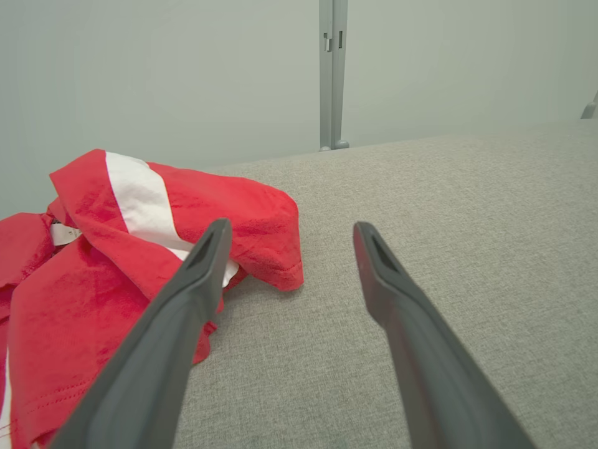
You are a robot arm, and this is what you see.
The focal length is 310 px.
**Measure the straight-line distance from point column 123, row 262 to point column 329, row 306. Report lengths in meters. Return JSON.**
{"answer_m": 0.144}

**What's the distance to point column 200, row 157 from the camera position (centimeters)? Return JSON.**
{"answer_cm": 68.9}

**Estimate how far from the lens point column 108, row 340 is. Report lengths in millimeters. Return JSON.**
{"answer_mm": 167}

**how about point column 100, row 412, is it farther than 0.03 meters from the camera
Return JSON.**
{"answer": true}

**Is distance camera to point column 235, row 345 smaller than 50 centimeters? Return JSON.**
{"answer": true}

